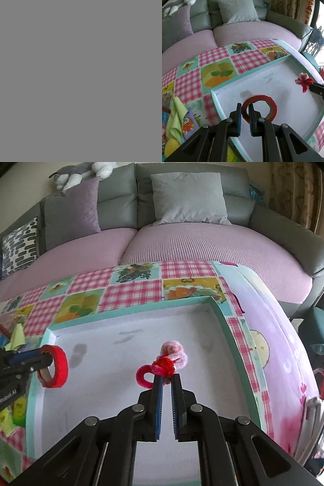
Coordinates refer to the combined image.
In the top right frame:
1. Guess how far the red tape roll at <259, 107> is from the lens. [mm] Return JSON.
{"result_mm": 168}
2. What's the camera's distance to the spot at <286, 88>? [mm] Return JSON.
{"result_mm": 193}
3. distance camera the spot at <272, 114>
[mm] Return JSON.
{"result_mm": 107}
4. How far would I have to move to get from the red tape roll at <259, 107> to the spot at <272, 114> in a straight line? [mm] Return JSON.
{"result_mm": 62}
5. I want to know how far the spot at <237, 105> is from the camera. [mm] Return JSON.
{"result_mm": 111}
6. The spot at <286, 139> or the spot at <227, 113>, farther from camera? Return JSON.
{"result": "spot at <227, 113>"}
